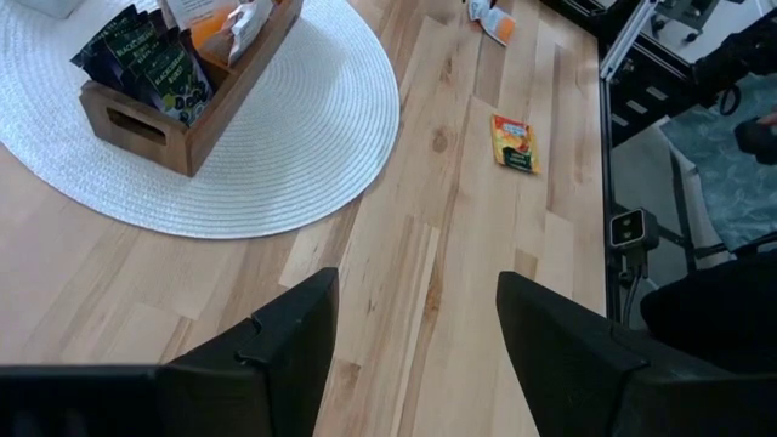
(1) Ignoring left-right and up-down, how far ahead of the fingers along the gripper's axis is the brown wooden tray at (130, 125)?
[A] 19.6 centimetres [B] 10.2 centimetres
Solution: A
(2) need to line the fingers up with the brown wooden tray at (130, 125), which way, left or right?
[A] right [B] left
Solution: B
